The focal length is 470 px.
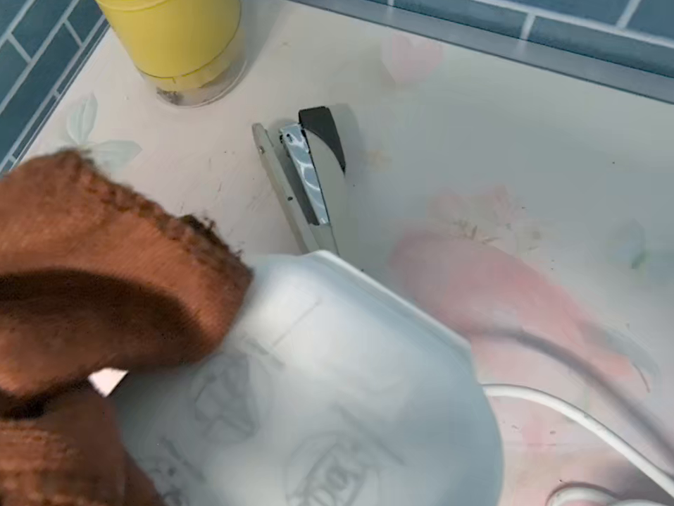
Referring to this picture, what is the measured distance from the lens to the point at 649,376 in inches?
14.00

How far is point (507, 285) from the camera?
382mm

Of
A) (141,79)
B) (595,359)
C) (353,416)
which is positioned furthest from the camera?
(141,79)

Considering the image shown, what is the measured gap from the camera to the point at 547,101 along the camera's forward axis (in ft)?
1.44

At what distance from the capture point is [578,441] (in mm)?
340

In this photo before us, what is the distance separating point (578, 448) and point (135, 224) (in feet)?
1.10

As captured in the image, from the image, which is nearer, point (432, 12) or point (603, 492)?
point (603, 492)

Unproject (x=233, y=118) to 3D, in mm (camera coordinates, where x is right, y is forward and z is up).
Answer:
(-102, 455, 119)

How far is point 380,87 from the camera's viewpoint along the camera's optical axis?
456mm

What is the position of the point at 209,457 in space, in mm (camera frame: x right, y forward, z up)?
(-32, 111, -48)

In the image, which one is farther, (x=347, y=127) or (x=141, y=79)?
(x=141, y=79)

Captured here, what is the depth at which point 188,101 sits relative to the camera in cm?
45.4

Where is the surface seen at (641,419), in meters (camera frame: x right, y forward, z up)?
(0.186, 0.345, -0.100)

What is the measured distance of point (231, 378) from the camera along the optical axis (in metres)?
0.12

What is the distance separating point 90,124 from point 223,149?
158 mm

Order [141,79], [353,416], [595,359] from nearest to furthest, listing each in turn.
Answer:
[353,416]
[595,359]
[141,79]

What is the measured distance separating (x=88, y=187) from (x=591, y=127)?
1.389 ft

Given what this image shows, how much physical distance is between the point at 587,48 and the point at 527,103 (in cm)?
7.5

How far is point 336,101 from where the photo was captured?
17.84 inches

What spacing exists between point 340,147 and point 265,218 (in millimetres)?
81

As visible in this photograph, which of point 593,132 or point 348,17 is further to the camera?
point 348,17

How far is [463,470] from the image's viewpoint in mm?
116

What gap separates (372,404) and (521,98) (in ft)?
1.25
